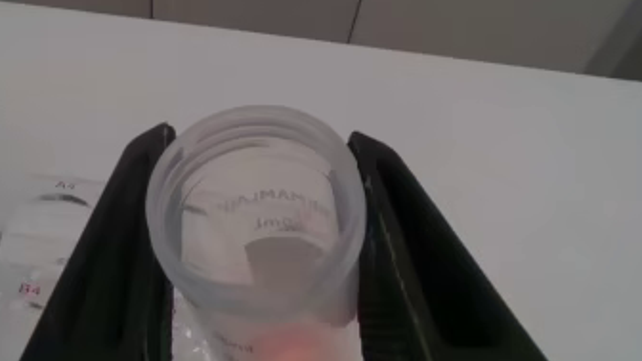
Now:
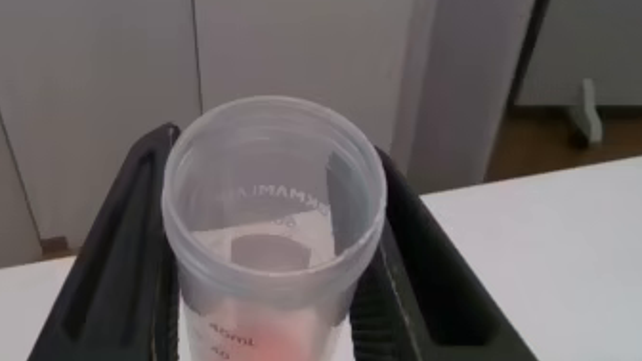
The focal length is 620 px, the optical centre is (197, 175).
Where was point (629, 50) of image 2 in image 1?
out of view
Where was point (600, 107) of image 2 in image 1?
out of view
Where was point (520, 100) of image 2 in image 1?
out of view
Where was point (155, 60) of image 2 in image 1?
out of view
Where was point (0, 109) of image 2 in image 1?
out of view
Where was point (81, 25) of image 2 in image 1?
out of view
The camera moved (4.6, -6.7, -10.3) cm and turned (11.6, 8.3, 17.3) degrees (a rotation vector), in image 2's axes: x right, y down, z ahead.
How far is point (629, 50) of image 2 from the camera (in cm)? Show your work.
Same point in image 1: out of view, so can't triangulate
Depth by eye ≈ 150.8 cm
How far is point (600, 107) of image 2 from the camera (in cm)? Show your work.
Same point in image 1: out of view, so can't triangulate
Depth by eye ≈ 166.1 cm
